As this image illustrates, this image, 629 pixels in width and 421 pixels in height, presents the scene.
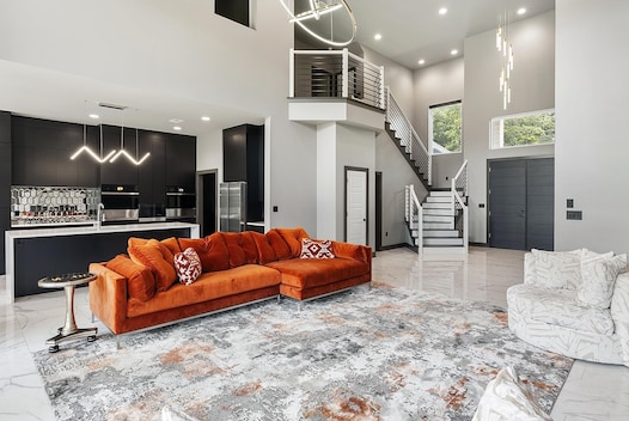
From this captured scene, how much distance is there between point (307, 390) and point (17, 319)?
11.9 feet

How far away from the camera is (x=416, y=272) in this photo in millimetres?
6503

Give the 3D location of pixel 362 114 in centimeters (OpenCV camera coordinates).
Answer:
(102, -204, 739)

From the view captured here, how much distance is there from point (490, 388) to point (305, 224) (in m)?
6.36

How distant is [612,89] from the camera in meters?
4.11

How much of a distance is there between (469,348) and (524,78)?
7.99 metres

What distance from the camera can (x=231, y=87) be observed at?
5.90 m

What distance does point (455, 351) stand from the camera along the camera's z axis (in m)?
3.17

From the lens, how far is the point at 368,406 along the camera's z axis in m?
2.35

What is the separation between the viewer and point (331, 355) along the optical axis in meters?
3.10

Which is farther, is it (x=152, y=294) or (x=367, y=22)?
(x=367, y=22)

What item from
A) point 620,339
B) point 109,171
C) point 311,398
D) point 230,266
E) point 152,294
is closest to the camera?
point 311,398

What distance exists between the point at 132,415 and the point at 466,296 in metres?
4.23

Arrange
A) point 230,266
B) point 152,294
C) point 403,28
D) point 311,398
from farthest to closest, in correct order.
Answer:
point 403,28 > point 230,266 > point 152,294 > point 311,398

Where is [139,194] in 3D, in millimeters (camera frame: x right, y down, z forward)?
(-3916, -371, 7891)

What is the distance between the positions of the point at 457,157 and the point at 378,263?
198 inches

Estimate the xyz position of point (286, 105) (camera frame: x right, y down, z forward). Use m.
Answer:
(-0.55, -2.05, 6.83)

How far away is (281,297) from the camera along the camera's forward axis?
4.71 meters

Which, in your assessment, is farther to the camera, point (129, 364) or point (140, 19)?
point (140, 19)

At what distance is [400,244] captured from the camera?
9.60 meters

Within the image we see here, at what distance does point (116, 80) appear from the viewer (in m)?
4.62

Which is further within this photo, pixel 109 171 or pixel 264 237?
pixel 109 171

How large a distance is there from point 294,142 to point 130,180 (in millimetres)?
3778
